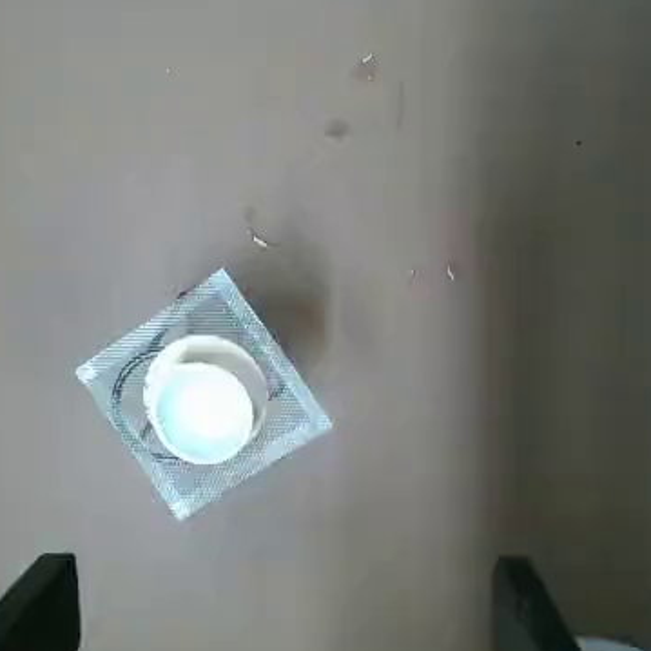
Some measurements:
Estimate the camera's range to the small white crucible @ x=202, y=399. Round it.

About 45 centimeters

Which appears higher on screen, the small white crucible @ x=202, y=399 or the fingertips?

The small white crucible @ x=202, y=399

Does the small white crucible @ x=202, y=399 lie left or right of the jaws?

Left

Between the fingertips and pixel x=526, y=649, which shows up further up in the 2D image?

The fingertips

